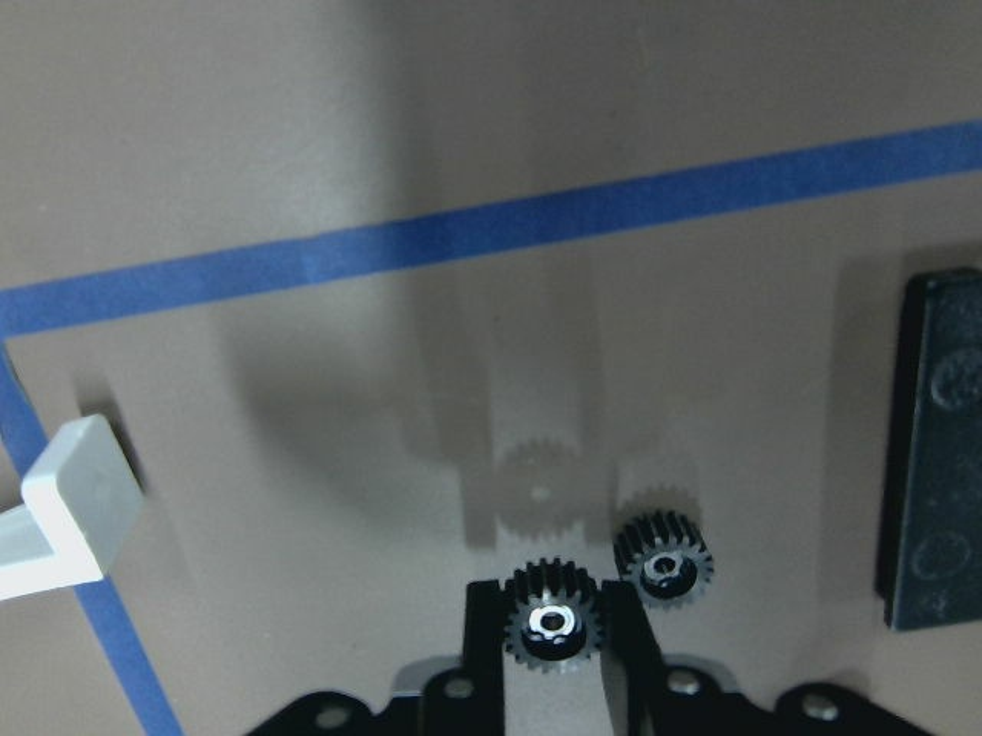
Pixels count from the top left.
[INFO] fingertip aim correction toward the bearing gear at <663, 555>: right: 1.0 inches / up: 0.6 inches
